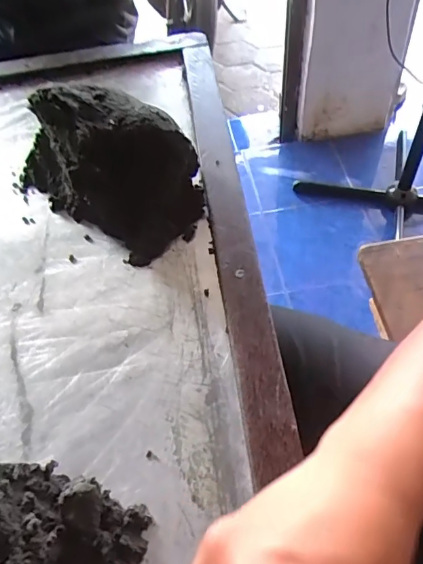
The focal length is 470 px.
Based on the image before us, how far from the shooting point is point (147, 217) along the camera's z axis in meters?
0.43

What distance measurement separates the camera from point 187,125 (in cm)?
53.1

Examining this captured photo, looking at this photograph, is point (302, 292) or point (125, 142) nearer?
point (125, 142)

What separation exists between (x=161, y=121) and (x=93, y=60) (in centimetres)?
24.4

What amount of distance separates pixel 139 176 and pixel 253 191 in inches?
41.11

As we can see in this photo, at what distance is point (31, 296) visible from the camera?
1.379ft

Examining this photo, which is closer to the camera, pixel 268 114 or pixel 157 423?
pixel 157 423

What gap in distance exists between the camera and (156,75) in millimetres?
592

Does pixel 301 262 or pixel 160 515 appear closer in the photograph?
pixel 160 515

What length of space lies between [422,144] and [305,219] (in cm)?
37.0

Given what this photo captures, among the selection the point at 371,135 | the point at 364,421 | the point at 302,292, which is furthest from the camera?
the point at 371,135

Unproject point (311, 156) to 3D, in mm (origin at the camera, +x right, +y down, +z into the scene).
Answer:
(328, -411, 1535)

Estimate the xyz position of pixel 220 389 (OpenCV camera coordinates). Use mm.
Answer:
(7, 81, 358)

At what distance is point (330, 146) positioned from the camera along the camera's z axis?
1.58 m

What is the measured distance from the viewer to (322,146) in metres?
1.57

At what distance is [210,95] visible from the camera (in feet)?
1.79

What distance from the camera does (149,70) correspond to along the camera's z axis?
59.7cm

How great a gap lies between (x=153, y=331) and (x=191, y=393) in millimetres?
64

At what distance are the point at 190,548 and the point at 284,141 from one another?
4.803ft

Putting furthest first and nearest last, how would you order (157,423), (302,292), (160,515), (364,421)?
1. (302,292)
2. (157,423)
3. (160,515)
4. (364,421)

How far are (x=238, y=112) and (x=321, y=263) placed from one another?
785mm

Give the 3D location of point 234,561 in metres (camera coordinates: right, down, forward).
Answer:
(0.009, 0.114, 0.195)

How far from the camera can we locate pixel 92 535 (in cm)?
29.3
